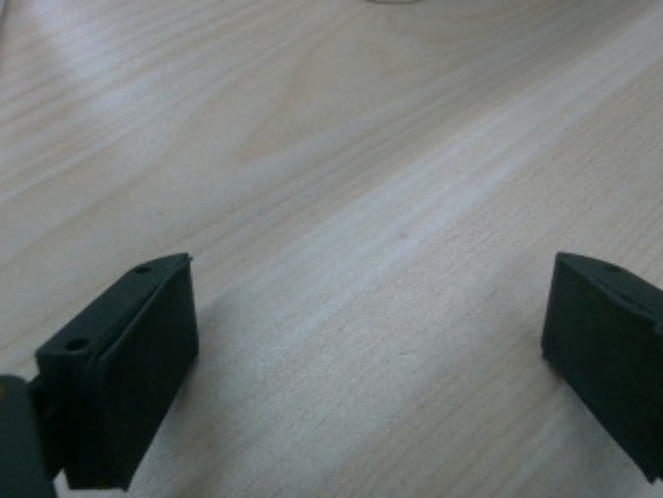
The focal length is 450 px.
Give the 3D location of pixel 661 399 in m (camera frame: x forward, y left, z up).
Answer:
(0.064, -0.048, -0.022)

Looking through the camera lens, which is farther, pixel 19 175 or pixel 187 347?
pixel 19 175

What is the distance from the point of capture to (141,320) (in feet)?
0.228

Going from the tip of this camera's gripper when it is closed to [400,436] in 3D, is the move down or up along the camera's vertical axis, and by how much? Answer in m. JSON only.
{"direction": "down", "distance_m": 0.032}

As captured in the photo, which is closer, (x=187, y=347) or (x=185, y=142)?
(x=187, y=347)

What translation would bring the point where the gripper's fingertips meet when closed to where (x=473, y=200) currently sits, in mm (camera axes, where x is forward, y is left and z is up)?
(10, -28, 21)

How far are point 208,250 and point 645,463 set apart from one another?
0.323 feet

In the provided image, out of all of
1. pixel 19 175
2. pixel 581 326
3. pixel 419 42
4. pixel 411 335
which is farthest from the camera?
pixel 419 42

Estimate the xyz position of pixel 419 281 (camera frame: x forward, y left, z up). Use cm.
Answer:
(11.1, -2.2, -0.8)

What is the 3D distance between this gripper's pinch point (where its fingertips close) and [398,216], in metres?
0.019

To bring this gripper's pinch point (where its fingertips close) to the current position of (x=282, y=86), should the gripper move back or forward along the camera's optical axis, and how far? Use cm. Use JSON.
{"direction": "forward", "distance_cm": 3.1}

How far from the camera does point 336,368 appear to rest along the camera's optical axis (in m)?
0.101

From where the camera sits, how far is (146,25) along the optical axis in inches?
6.23

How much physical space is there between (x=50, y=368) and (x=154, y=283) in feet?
0.069

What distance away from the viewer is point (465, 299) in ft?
0.358

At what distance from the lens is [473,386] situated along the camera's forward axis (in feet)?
0.325

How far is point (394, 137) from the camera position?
13.4 cm

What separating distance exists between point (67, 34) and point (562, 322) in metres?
0.177

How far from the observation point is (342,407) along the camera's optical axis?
97 mm

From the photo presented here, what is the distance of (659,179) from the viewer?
0.417ft

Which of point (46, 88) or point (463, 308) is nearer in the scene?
point (463, 308)

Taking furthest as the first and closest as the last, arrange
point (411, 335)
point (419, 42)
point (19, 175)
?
point (419, 42) → point (19, 175) → point (411, 335)

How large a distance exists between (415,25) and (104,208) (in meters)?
0.120

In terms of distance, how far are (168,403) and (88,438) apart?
0.060ft

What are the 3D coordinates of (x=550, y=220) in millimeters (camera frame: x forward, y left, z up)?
(120, -59, 8)

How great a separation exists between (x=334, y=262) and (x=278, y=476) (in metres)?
0.050

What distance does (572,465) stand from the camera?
0.300 ft
